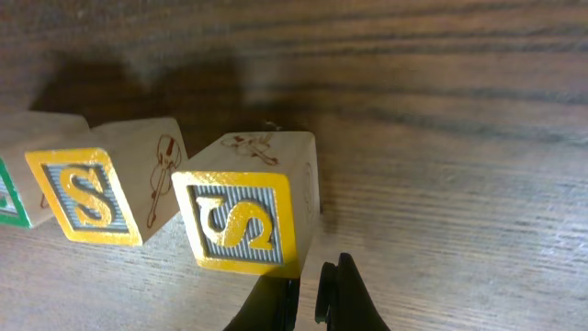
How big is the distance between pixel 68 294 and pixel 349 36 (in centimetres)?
19.8

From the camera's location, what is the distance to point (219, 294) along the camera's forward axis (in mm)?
133

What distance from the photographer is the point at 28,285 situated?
17.3 centimetres

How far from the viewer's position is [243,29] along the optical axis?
0.084 metres

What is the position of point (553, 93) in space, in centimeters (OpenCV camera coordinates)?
(6.3, -1.7, 7.1)

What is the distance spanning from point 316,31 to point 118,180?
65 millimetres

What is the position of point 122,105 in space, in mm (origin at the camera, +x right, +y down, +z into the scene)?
(-60, -21, 105)

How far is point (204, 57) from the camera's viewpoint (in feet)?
0.295

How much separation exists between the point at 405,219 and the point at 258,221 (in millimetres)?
50

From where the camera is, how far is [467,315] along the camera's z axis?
4.09 inches

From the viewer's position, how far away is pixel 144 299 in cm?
14.9

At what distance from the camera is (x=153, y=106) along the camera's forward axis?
0.333 ft

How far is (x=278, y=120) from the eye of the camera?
0.092 meters

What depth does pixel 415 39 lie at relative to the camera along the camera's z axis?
7.4 centimetres

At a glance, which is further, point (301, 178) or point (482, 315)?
point (482, 315)

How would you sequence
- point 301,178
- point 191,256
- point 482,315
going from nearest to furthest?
1. point 301,178
2. point 482,315
3. point 191,256

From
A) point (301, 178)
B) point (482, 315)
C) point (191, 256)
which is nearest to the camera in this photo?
point (301, 178)

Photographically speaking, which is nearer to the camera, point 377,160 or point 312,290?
point 377,160

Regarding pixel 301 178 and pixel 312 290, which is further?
pixel 312 290

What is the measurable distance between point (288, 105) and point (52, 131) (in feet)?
0.262

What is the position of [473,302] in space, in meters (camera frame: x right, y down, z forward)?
(0.062, 0.047, 0.101)

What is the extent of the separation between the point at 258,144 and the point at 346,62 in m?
0.033
